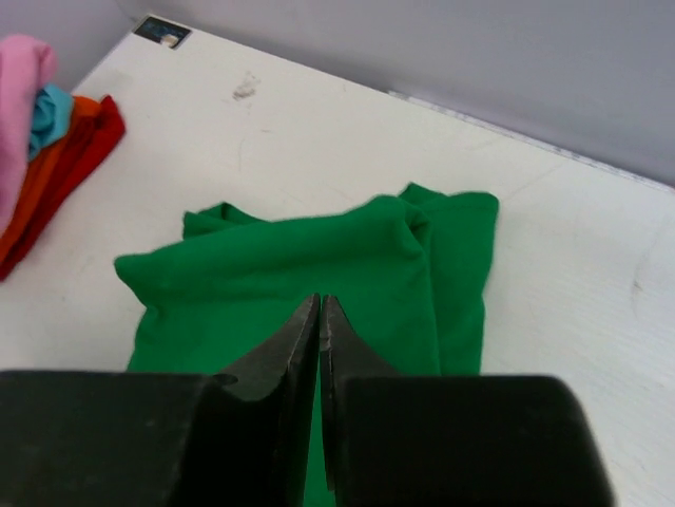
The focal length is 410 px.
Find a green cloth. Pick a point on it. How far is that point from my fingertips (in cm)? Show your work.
Where the fingertips would meet: pixel (320, 305), depth ≈ 14.9 cm
Green cloth: pixel (404, 261), depth ≈ 26.6 cm
Forward = object depth − fingertip depth = 26.6 − 14.9 = 11.7 cm
Right of the fingertips ≈ 4.9 cm
Down from the fingertips ≈ -1.6 cm
Distance = √(forward² + right² + down²) = √(11.7² + 4.9² + (-1.6)²) = 12.8 cm
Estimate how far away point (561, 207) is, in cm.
27.2
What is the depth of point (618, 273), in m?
0.245
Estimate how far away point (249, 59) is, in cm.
44.9
